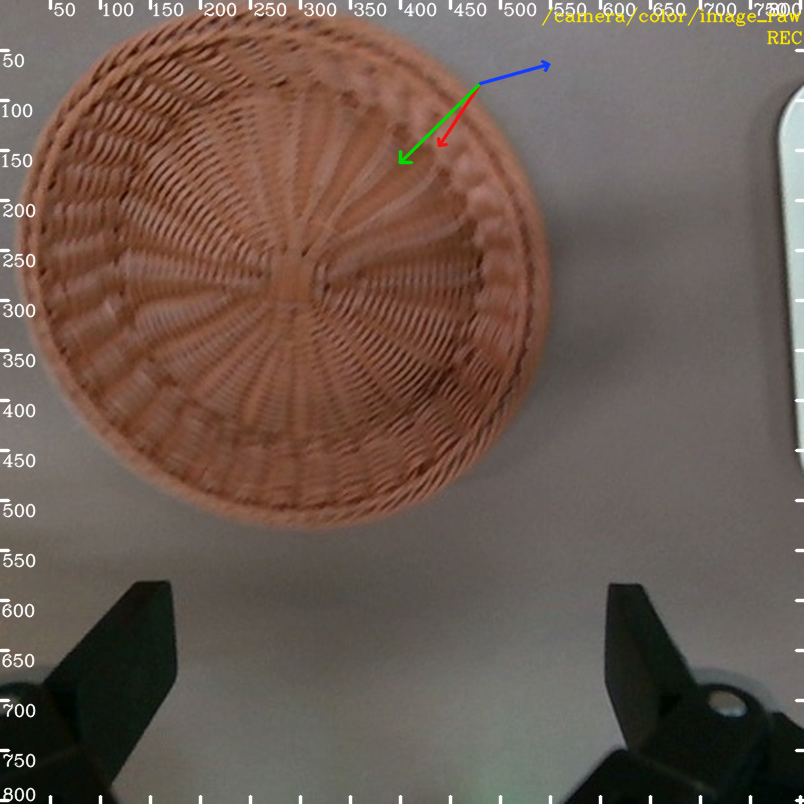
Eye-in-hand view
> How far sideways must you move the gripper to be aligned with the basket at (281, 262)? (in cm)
Left by 9 cm.
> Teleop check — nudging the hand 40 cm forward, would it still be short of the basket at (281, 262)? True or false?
False.
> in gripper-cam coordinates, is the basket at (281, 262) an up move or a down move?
Up.
